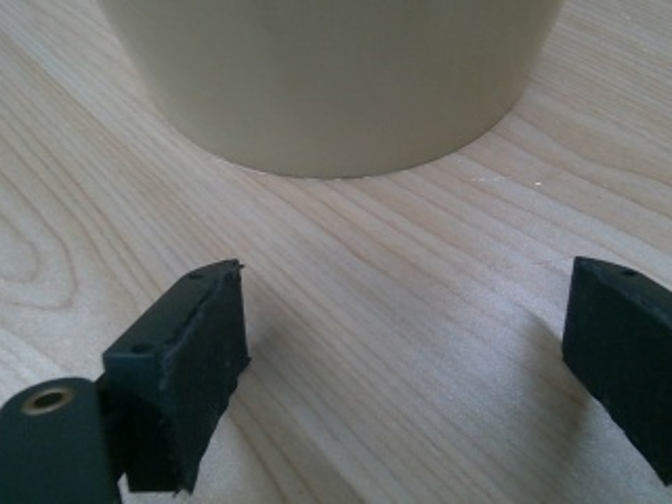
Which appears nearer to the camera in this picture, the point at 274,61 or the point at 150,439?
the point at 150,439

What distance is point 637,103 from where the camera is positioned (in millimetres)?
136

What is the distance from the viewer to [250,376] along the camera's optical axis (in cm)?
10.2

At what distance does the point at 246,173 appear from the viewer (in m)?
0.131

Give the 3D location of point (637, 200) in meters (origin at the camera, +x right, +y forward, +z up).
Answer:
(0.082, 0.118, 0.014)

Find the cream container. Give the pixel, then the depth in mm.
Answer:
[334, 72], 97 mm

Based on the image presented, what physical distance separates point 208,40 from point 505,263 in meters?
0.084

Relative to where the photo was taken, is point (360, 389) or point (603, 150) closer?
point (360, 389)

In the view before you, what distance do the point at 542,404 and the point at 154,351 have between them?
0.257 feet

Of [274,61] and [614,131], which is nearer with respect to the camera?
[274,61]

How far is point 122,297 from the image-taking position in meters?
0.114

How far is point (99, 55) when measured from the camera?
161 millimetres

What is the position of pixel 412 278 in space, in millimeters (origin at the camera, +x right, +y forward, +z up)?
(19, 111, -6)

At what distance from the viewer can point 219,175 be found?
5.15 inches

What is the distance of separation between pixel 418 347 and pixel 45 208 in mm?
106

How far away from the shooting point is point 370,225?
12.0cm

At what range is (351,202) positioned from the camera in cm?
12.3

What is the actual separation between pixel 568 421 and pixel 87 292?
11.4cm
